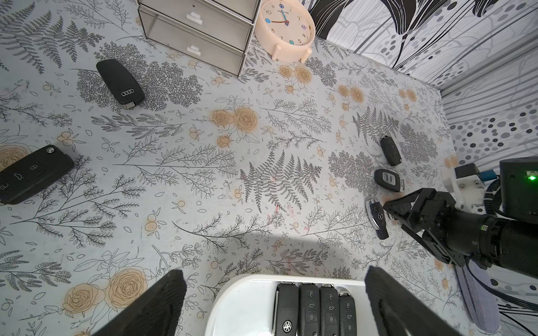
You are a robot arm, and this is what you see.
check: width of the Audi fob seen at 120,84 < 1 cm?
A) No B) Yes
A
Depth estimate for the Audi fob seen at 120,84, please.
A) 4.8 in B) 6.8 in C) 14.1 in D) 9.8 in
D
